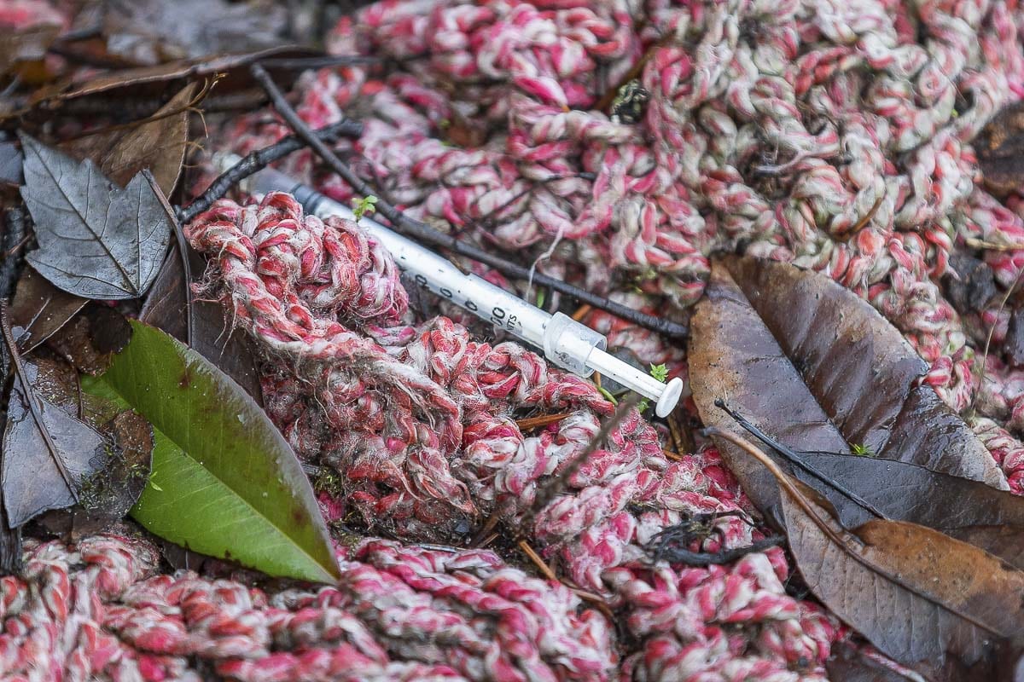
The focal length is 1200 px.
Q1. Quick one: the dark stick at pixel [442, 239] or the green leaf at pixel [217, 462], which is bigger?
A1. the dark stick

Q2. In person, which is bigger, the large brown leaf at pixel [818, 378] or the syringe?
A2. the syringe

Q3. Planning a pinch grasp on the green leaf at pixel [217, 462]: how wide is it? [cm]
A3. about 3.2 cm

